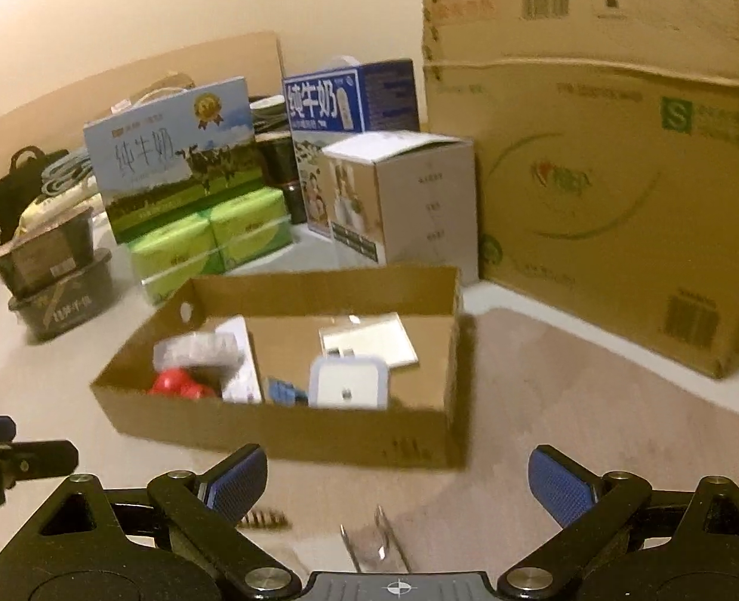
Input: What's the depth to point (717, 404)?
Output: Approximately 0.304 meters
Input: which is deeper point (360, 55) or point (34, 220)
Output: Point (360, 55)
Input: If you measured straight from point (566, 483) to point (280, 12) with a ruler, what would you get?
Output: Approximately 2.063 meters
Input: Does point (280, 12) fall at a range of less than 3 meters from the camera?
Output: Yes
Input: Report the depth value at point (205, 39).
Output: Approximately 1.576 meters
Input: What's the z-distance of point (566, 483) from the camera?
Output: Approximately 0.095 meters
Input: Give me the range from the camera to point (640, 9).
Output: Approximately 0.262 meters
